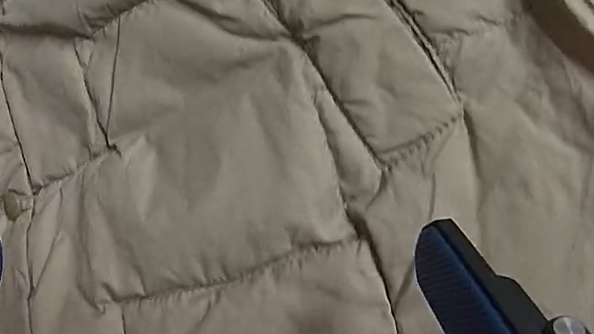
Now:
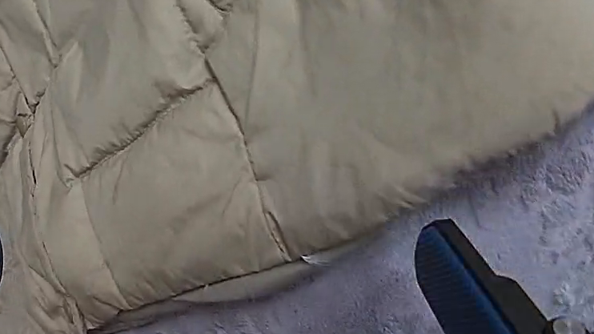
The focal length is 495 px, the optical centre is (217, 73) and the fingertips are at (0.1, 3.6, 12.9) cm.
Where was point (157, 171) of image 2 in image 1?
[268, 325]
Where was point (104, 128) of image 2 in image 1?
[188, 257]
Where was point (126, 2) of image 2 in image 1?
[257, 121]
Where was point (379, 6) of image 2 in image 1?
[566, 203]
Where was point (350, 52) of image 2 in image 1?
[534, 240]
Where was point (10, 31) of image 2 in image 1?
[27, 87]
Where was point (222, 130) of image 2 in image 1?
[368, 294]
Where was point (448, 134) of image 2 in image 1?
out of view
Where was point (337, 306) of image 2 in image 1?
out of view
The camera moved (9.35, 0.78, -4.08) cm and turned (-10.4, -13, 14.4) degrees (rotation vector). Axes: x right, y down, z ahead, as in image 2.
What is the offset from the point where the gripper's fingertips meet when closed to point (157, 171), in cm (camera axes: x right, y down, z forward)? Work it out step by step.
Match in image 1: (268, 325)
Lens distortion: noticeable, but triangulation still works here
With the camera's turn undone = (268, 325) rotated by (10.4, 13, -14.4) degrees = (429, 199)
Shift in x = 429 - 157 = 272 px
Pixels from centre = 429 - 217 = 212 px
Depth = (focal length · move right - pixels from centre · move ahead) / shift = (495 · 9.35 - 212 · (-4.08)) / 272 = (4628.25 - (-864.96)) / 272 = 5493.21 / 272 = 20.2 cm
Right of the camera = (x - centre x) · depth / focal length = (157 - 217) · 20.2 / 495 = -2.4 cm
Down from the camera = (y - centre y) · depth / focal length = (171 - 73) · 20.2 / 495 = 4.0 cm
From the fingertips = (right, down, depth) - fingertips = (-2.4, 4.0, 20.2) - (0.1, 3.6, 12.9) = (-2.5, 0.4, 7.3) cm
Is that point where the fingertips would close? no
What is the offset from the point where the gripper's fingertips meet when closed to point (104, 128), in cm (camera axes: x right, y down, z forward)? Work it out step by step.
Match in image 1: (188, 257)
Lens distortion: small
With the camera's turn undone = (188, 257) rotated by (10.4, 13, -14.4) degrees = (334, 151)
Shift in x = 334 - 104 = 230 px
Pixels from centre = 334 - 217 = 117 px
Depth = (focal length · move right - pixels from centre · move ahead) / shift = (495 · 9.35 - 117 · (-4.08)) / 230 = (4628.25 - (-477.36)) / 230 = 5105.61 / 230 = 22.2 cm
Right of the camera = (x - centre x) · depth / focal length = (104 - 217) · 22.2 / 495 = -5.1 cm
Down from the camera = (y - centre y) · depth / focal length = (128 - 73) · 22.2 / 495 = 2.5 cm
From the fingertips = (right, down, depth) - fingertips = (-5.1, 2.5, 22.2) - (0.1, 3.6, 12.9) = (-5.2, -1.1, 9.3) cm
Is that point where the fingertips would close? no
